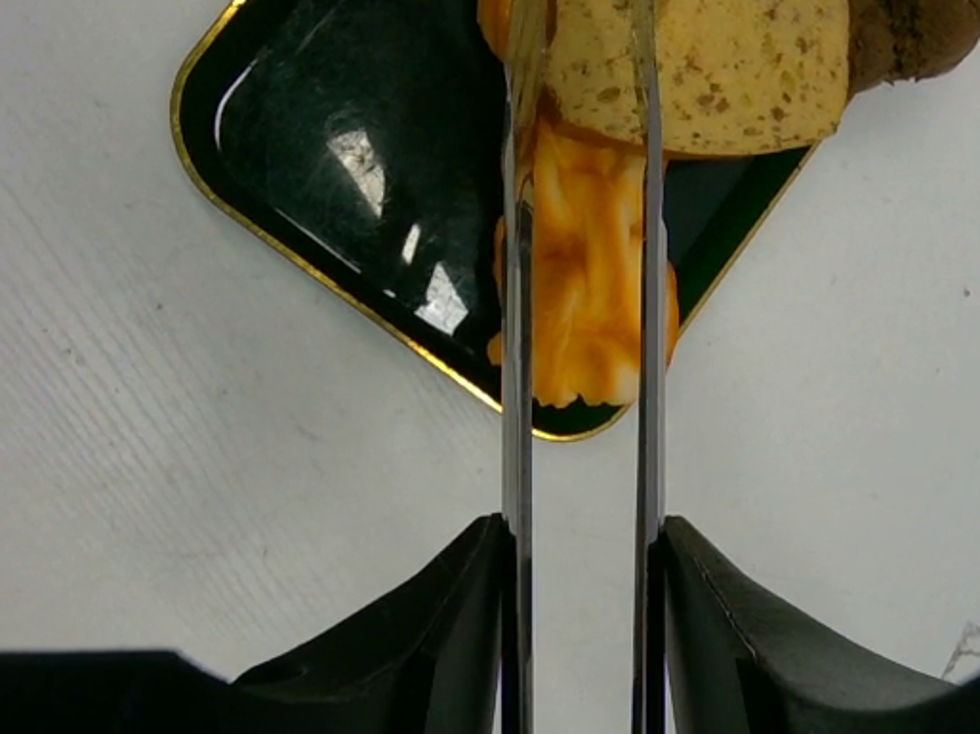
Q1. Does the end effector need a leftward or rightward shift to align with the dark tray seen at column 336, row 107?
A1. Hmm, left.

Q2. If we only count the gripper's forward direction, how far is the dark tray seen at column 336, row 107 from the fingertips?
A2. About 15.4 cm along the axis.

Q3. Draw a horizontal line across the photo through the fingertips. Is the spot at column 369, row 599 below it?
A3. Yes.

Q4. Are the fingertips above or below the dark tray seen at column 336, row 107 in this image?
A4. In the image, the fingertips are below the dark tray seen at column 336, row 107.

